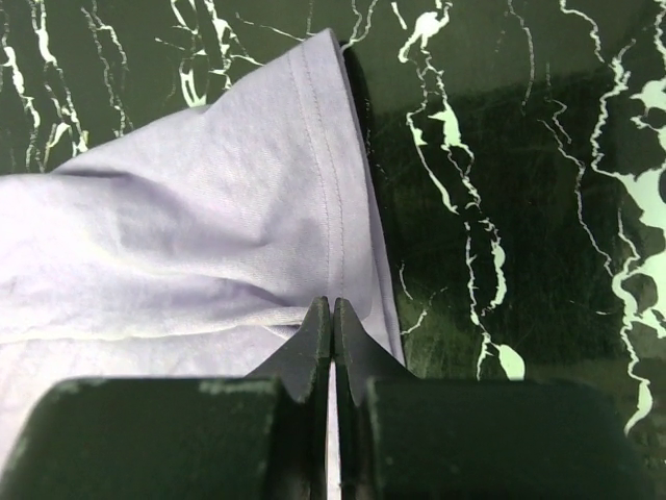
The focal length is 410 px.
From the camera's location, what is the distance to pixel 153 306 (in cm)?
22.1

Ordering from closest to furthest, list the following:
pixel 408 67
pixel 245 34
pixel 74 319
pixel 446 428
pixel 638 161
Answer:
pixel 446 428
pixel 638 161
pixel 408 67
pixel 245 34
pixel 74 319

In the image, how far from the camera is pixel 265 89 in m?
0.168

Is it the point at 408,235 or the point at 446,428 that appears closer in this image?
the point at 446,428

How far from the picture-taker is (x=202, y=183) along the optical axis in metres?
0.188

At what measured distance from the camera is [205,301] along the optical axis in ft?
0.669

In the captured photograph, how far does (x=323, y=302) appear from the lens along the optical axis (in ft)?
0.468

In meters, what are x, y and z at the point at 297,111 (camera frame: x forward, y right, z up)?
(0.166, -0.016, 0.058)

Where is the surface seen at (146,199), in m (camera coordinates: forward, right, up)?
(0.202, -0.095, 0.027)

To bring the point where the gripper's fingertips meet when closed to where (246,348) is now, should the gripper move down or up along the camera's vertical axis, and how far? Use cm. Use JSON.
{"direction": "down", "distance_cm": 3.1}

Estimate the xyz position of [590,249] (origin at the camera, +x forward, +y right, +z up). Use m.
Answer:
(0.146, 0.091, 0.002)

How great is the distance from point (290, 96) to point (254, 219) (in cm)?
5.5

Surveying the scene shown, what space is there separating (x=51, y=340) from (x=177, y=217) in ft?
0.552

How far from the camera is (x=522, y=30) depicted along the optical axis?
0.143 meters

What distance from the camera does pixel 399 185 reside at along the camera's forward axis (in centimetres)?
16.9

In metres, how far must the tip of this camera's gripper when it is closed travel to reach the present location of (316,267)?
0.030

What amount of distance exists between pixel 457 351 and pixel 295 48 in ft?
0.463

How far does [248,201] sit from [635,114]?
0.149m

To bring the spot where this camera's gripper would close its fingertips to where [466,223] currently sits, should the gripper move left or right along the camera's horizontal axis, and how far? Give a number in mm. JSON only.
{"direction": "right", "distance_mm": 53}

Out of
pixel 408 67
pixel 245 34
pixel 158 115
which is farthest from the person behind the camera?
pixel 158 115

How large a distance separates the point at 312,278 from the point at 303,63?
0.088 meters

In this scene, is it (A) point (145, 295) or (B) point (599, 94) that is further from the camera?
(A) point (145, 295)

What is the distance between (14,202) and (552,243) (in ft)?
0.922

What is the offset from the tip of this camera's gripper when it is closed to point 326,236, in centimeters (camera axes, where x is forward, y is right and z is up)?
(2.3, -0.3, 2.7)

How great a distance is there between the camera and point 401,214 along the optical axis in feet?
0.561

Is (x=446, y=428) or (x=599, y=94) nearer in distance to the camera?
(x=446, y=428)

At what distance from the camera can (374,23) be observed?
0.532 ft
